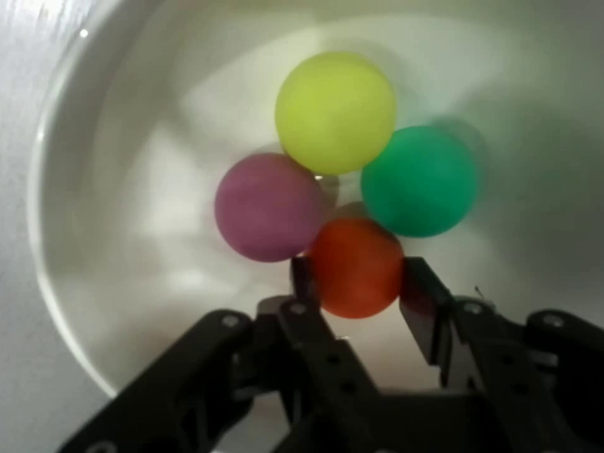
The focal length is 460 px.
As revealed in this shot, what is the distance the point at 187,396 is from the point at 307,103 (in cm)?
9.0

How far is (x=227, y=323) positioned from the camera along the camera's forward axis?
0.12m

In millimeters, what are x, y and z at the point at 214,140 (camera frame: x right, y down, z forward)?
(-33, -33, 174)

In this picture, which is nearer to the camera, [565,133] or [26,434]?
[565,133]

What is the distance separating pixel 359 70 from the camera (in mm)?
141

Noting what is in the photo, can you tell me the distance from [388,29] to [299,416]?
0.12 meters

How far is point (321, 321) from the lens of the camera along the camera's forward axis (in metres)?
0.12

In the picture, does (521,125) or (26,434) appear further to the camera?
(26,434)

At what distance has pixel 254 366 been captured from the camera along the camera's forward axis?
0.12 meters

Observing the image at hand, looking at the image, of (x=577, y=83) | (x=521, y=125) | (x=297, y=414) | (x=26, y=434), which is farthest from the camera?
(x=26, y=434)

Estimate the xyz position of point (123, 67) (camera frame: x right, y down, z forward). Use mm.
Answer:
(-45, -41, 115)

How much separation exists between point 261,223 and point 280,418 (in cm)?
8.5

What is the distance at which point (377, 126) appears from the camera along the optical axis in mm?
144

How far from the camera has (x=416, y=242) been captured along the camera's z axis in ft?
0.65

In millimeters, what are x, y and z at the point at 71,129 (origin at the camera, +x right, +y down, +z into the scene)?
(-58, -24, 112)

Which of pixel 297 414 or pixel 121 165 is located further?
pixel 121 165

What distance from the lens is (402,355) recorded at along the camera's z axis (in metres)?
0.20

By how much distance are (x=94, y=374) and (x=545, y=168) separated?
0.542 ft

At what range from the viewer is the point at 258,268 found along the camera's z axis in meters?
0.20

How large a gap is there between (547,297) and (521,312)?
0.01 metres

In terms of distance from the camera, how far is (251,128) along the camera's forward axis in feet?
0.57

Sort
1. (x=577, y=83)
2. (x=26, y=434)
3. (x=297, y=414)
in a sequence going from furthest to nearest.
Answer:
(x=26, y=434), (x=577, y=83), (x=297, y=414)

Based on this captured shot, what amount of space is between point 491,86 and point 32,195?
5.76 inches
